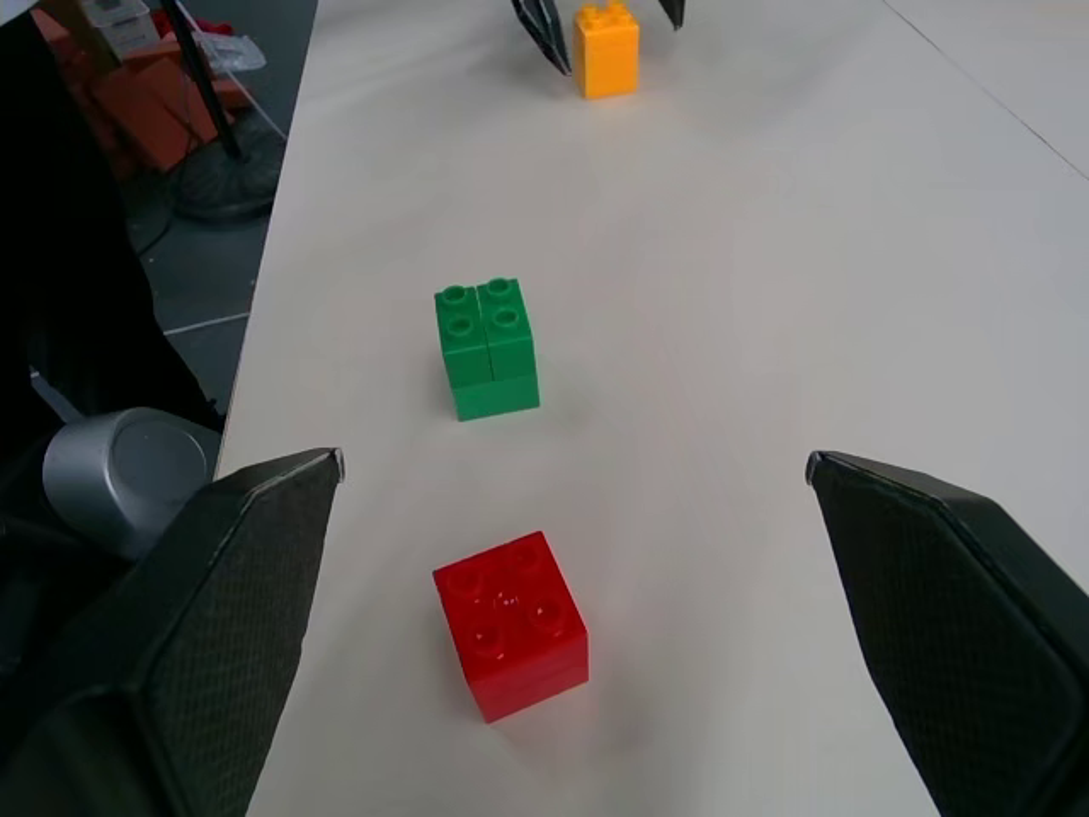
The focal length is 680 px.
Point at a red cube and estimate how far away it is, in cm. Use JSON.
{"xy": [507, 605], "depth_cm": 15.9}
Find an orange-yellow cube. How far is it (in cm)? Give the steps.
Location: (606, 33)
Edge pixels: (574, 49), (637, 49)
Size in the image = 637 - 574 = 63 px
Real size: about 3.5 cm
Distance = focal length * real size / size in the image = 680 * 3.5 / 63 = 37.8 cm
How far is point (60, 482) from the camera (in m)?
0.360
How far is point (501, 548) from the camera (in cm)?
17.0
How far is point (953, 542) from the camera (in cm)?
6.8
